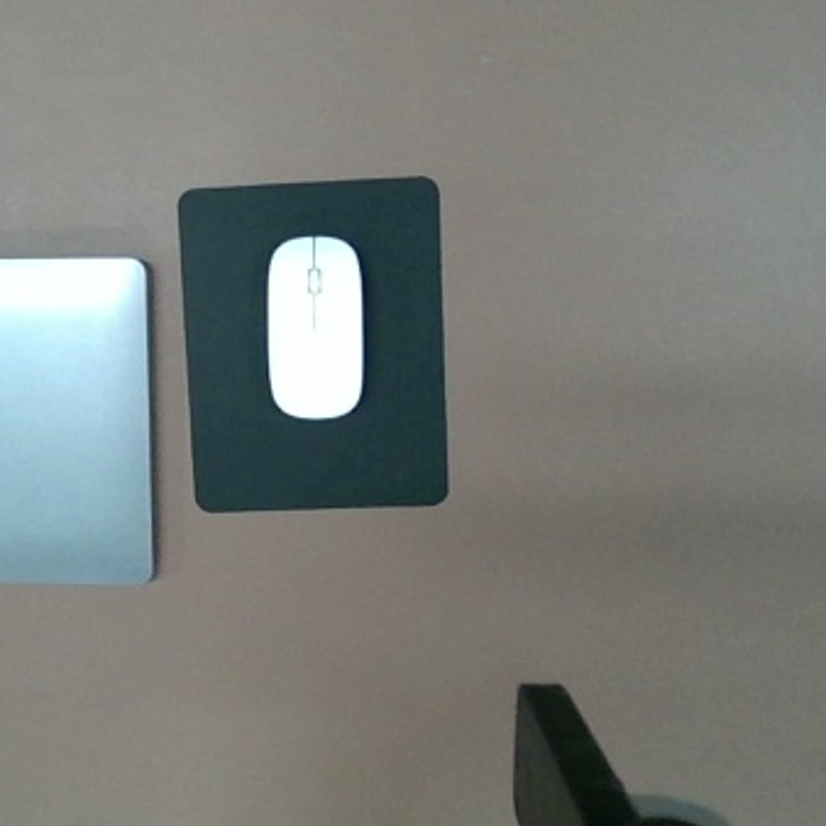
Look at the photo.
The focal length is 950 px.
how far left-right is the white mouse relative to the hand
Roughly is fine. Reply in plain English.
From here, 2 cm right.
if the hand moves 20 cm straight ahead, does it still fall short of the white mouse
Write 1 for yes and 0 for no.
1
Gripper-frame vertical error to the white mouse? Roughly is fine. Reply in plain English.
Nudge it 8 cm up.
